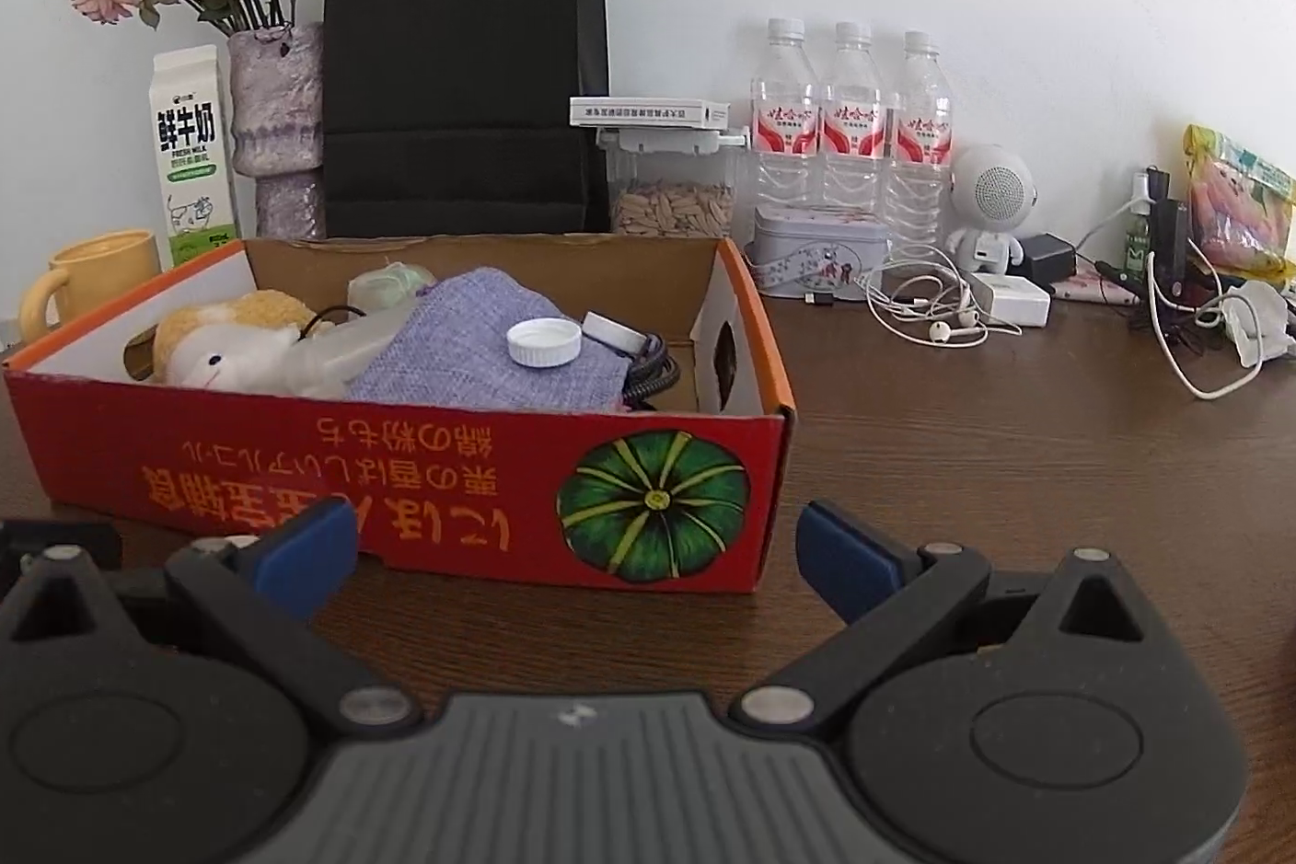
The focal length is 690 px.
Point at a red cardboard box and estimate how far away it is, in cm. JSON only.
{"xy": [413, 471], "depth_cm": 20.9}
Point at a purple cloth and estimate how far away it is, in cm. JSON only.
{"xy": [487, 342], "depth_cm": 27.3}
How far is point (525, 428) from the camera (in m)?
0.20
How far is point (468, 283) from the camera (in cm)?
30.7
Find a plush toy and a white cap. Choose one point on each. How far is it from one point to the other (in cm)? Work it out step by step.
Plush toy: pixel (229, 338), depth ~ 29.1 cm
White cap: pixel (544, 344), depth ~ 26.5 cm
Offset in the image plane ~ 15.0 cm
Depth offset = 29.1 - 26.5 = 2.6 cm
Straight-line distance = sqrt(offset in the image plane**2 + depth offset**2) = sqrt(15.0**2 + 2.6**2) = 15.2 cm
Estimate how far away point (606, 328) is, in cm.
30.3
